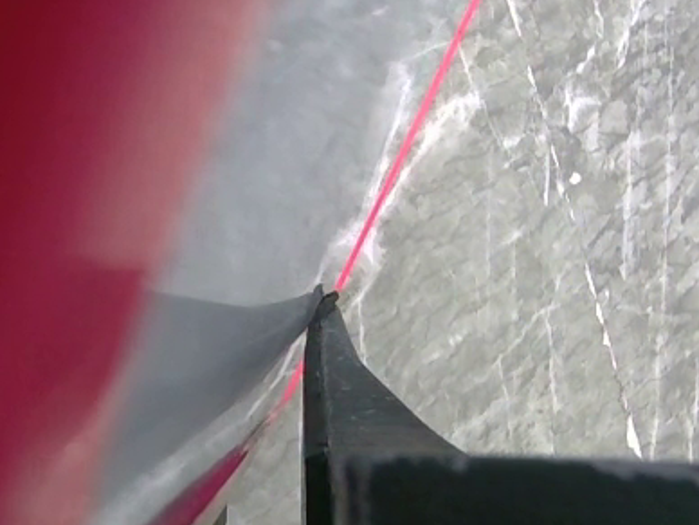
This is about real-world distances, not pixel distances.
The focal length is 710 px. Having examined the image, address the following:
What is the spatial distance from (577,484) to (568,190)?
343 mm

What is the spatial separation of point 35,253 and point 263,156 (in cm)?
9.7

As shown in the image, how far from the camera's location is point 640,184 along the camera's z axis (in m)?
0.382

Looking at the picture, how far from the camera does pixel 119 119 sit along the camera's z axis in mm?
232

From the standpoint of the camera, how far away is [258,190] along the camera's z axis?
27.1cm

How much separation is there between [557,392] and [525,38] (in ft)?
0.574

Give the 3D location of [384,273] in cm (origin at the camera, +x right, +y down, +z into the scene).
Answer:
(1.5, 0.5, 31.7)

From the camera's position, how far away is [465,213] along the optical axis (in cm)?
33.4

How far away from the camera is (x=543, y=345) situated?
1.169ft

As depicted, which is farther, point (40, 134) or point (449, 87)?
point (449, 87)

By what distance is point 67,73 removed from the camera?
0.722 feet

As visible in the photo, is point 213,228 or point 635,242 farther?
point 635,242

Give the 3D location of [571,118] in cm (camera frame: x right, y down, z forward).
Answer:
(11.2, -7.3, 36.1)

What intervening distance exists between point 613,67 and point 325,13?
0.553 ft

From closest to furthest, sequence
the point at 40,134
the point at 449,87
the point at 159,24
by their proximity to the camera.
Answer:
the point at 40,134, the point at 159,24, the point at 449,87

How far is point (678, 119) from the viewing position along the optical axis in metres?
0.393

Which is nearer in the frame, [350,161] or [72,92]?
[72,92]

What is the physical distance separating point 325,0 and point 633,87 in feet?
0.602

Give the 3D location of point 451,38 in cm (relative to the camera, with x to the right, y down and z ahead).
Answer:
(4.7, -10.4, 32.9)

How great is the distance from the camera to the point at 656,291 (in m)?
0.389

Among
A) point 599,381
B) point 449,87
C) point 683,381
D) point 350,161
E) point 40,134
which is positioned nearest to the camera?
point 40,134

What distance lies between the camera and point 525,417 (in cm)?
35.2

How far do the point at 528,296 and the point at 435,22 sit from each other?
0.138 meters
